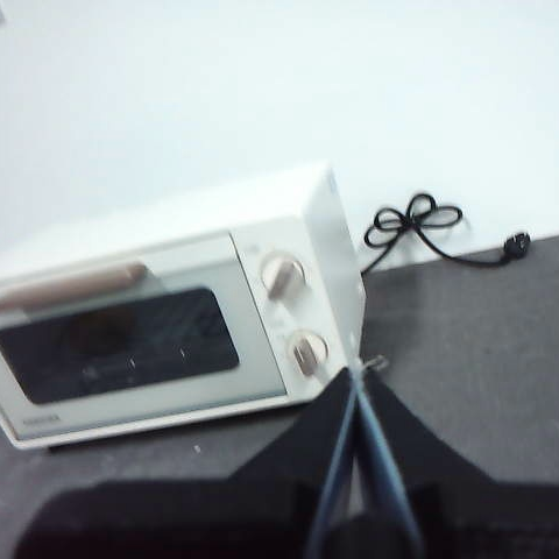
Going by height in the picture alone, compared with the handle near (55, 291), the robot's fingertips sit lower.
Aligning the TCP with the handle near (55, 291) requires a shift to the left.
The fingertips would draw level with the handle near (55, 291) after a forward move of 0.291 meters.
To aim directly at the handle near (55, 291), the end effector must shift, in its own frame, down.
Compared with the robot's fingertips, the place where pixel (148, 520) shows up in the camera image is lower.
